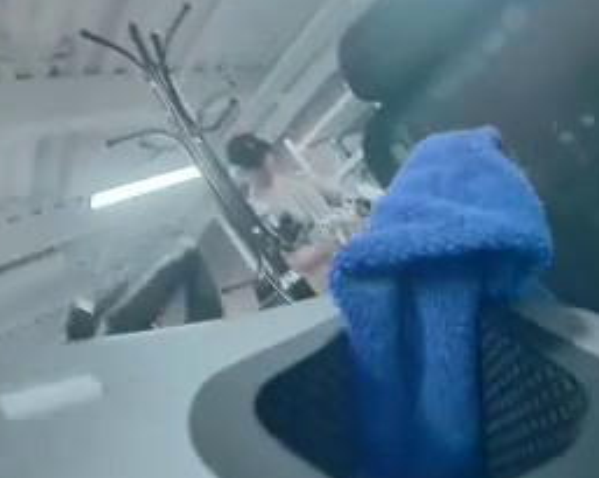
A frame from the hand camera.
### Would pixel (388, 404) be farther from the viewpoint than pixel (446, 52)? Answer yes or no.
No

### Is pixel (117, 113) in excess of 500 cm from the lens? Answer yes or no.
No

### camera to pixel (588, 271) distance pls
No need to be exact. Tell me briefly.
The camera is 31 cm from pixel (588, 271).

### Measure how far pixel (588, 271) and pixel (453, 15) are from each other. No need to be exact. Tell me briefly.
~34 cm

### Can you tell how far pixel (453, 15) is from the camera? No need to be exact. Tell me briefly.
Looks like 32 cm.

